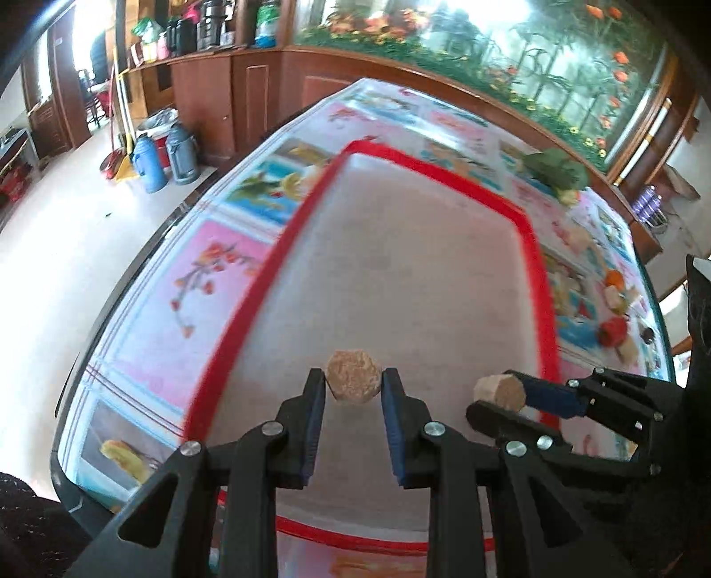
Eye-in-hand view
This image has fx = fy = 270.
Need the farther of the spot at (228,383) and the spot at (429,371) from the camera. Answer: The spot at (429,371).
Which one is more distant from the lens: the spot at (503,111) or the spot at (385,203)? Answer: The spot at (503,111).
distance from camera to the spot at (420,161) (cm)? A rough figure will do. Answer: 23cm.
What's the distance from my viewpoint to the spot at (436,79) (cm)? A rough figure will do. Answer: 82cm.
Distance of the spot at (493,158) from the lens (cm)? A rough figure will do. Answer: 36cm.
